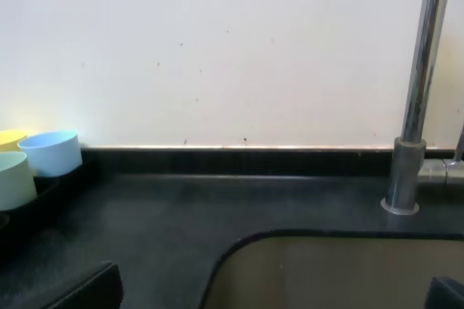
> Tool tip moves 100 mm along its heading. Still short of the chrome faucet afterwards?
[1] No [2] Yes
2
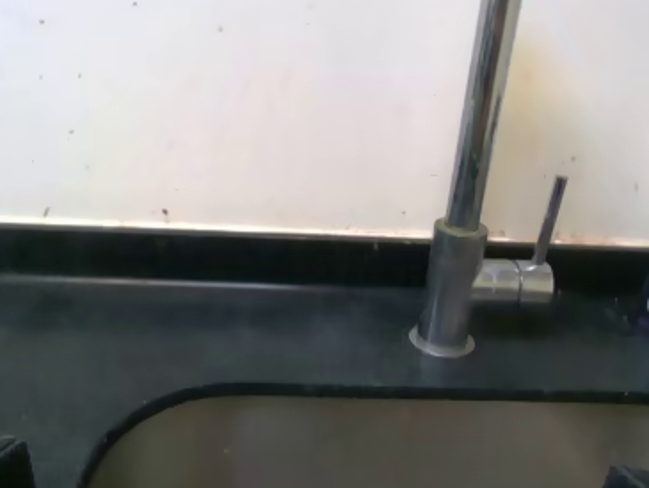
> Tool tip moves 200 mm along its heading. Still short of the chrome faucet afterwards?
[1] Yes [2] No
1
